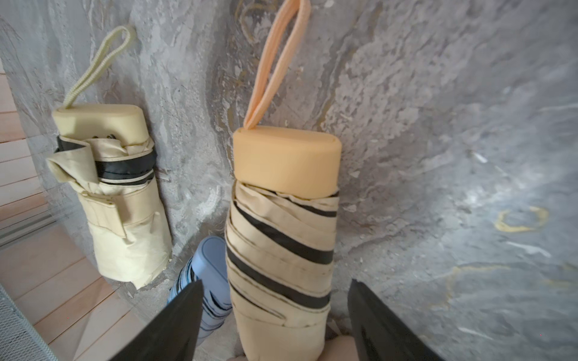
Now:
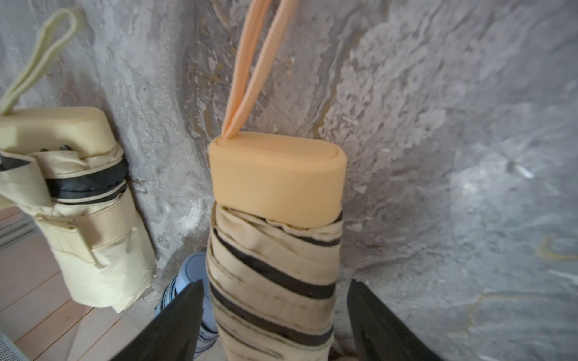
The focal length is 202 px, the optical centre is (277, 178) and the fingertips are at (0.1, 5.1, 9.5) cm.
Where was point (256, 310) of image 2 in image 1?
[265, 271]
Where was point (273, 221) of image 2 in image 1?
[282, 193]
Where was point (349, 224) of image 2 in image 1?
[346, 205]
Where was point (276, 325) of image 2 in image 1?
[281, 285]
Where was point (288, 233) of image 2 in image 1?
[293, 202]
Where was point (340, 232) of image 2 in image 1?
[336, 206]
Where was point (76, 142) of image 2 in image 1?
[119, 132]
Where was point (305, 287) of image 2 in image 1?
[306, 250]
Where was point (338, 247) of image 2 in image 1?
[334, 219]
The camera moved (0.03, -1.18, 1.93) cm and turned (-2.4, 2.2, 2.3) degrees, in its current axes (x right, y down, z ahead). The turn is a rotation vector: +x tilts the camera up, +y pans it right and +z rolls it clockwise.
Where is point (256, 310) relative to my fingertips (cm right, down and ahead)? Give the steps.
Match in image 1: (265, 271)
Lens distortion: small
Corrected for the turn = (265, 271) rotated by (2.4, -2.2, -2.3) degrees = (261, 262)
Shift in y = 262 - 310 = -48 px
Pixels from centre = 262 - 178 = 84 px
Depth = (focal length * move down - pixels from centre * move ahead) / shift = (202 * (-1.18) - 84 * 1.93) / (-48) = (-238.36 - 162.12) / (-48) = -400.48 / (-48) = 8.3 cm
Right of the camera ≈ -0.9 cm
Down from the camera ≈ 5.1 cm
From the fingertips = (right, down, depth) - fingertips = (-0.9, 5.1, 8.3) - (0.1, 5.1, 9.5) = (-1.0, 0.0, -1.2) cm
Between the fingers? yes
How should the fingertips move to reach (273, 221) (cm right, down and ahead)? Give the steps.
Match in image 1: (282, 193)
Lens distortion: small
Corrected for the turn = (282, 193) rotated by (2.4, -2.2, -2.3) degrees = (275, 184)
Shift in y = 184 - 221 = -37 px
Pixels from centre = 184 - 178 = 6 px
Depth = (focal length * move down - pixels from centre * move ahead) / shift = (202 * (-1.18) - 6 * 1.93) / (-37) = (-238.36 - 11.58) / (-37) = -249.94 / (-37) = 6.8 cm
Right of the camera = (x - centre x) * depth / focal length = (273 - 277) * 6.8 / 202 = -0.1 cm
Down from the camera = (y - centre y) * depth / focal length = (221 - 178) * 6.8 / 202 = 1.4 cm
From the fingertips = (right, down, depth) - fingertips = (-0.1, 1.4, 6.8) - (0.1, 5.1, 9.5) = (-0.2, -3.7, -2.7) cm
Between the fingers? no
